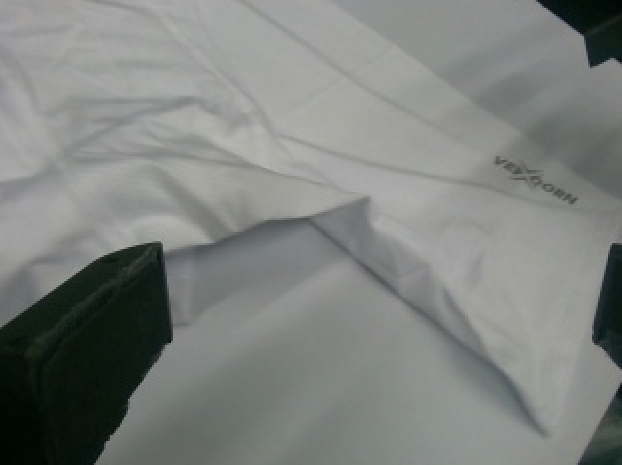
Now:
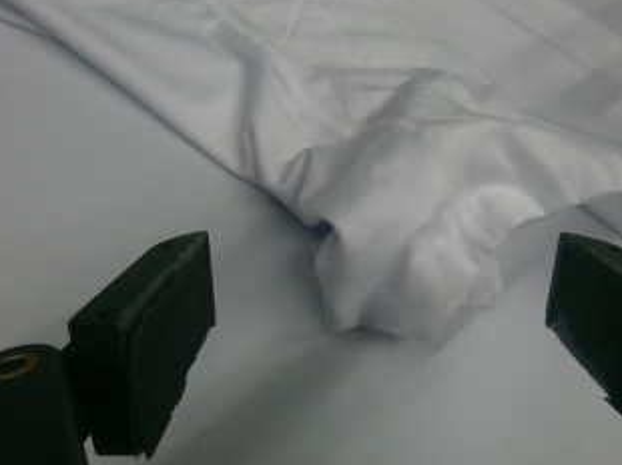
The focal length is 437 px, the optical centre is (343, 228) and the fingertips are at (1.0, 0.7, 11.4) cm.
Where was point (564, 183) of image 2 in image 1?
[221, 213]
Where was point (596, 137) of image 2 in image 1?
[360, 160]
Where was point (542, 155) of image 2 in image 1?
[195, 189]
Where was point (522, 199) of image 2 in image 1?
[184, 228]
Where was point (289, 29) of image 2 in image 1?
[56, 60]
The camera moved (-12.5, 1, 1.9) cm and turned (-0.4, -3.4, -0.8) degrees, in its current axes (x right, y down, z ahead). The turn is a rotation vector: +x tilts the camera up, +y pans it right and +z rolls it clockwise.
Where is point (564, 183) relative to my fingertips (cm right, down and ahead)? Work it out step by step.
Same point in image 1: (221, 213)
Lens distortion: small
Corrected for the turn = (221, 213) rotated by (0.4, 3.4, 0.8) degrees = (249, 209)
Disparity in x = 249 - 564 = -315 px
Pixels from centre = 249 - 343 = -94 px
Depth = (focal length · move right - pixels from centre · move ahead) / disparity = (437 · (-12.5) - (-94) · 1.9) / (-315) = (-5462.5 - (-178.6)) / (-315) = -5283.9 / (-315) = 16.8 cm
Right of the camera = (x - centre x) · depth / focal length = (564 - 343) · 16.8 / 437 = 8.5 cm
Down from the camera = (y - centre y) · depth / focal length = (183 - 228) · 16.8 / 437 = -1.7 cm
From the fingertips = (right, down, depth) - fingertips = (8.5, -1.7, 16.8) - (1.0, 0.7, 11.4) = (7.5, -2.4, 5.4) cm
Between the fingers? no
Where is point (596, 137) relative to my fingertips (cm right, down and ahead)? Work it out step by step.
Same point in image 1: (360, 160)
Lens distortion: small
Corrected for the turn = (360, 160) rotated by (0.4, 3.4, 0.8) degrees = (387, 157)
Disparity in x = 387 - 596 = -209 px
Pixels from centre = 387 - 343 = 44 px
Depth = (focal length · move right - pixels from centre · move ahead) / disparity = (437 · (-12.5) - 44 · 1.9) / (-209) = (-5462.5 - 83.6) / (-209) = -5546.1 / (-209) = 26.5 cm
Right of the camera ≈ 15.5 cm
Down from the camera ≈ -5.6 cm
From the fingertips = (right, down, depth) - fingertips = (15.5, -5.6, 26.5) - (1.0, 0.7, 11.4) = (14.5, -6.3, 15.1) cm
Between the fingers? no
